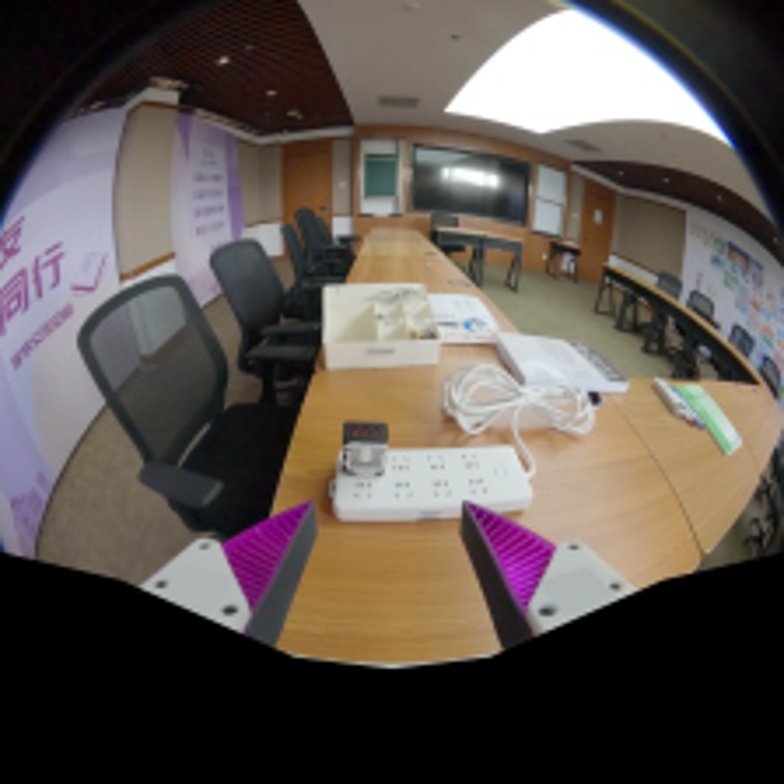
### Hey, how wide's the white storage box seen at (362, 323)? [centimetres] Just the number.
22.2

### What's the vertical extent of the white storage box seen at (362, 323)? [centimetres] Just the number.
10.2

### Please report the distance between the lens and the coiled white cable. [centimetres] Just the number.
49.5

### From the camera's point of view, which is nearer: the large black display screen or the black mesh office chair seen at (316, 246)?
black mesh office chair

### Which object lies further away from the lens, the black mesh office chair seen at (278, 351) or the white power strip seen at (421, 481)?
black mesh office chair

